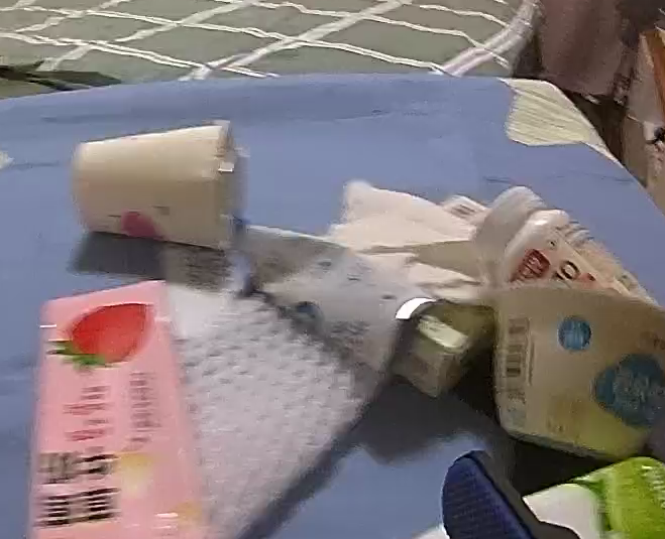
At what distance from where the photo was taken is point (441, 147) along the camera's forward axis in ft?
1.551

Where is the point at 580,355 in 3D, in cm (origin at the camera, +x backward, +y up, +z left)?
(-21.8, -3.0, -9.4)

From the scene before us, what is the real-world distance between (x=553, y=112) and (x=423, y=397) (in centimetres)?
37.0

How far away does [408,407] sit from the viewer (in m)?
0.273

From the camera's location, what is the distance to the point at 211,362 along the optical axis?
0.262 m

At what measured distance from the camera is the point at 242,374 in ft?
0.841

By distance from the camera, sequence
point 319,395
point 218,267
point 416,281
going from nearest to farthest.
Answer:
point 319,395 → point 416,281 → point 218,267

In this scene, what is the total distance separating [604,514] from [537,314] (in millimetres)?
83

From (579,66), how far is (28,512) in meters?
3.130

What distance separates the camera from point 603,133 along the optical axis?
258.0 cm

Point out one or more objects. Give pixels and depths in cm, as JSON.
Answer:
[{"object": "green label", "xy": [652, 522], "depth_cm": 16.0}]

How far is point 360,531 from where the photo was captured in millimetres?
222

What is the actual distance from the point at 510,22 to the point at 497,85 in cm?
128.3

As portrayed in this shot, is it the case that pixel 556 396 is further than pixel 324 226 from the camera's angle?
No

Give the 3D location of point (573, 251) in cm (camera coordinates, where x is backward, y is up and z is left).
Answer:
(-25.3, 0.8, -10.5)

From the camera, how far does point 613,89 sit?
2777 mm

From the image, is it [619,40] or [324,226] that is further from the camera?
[619,40]

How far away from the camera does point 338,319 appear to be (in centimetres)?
26.3
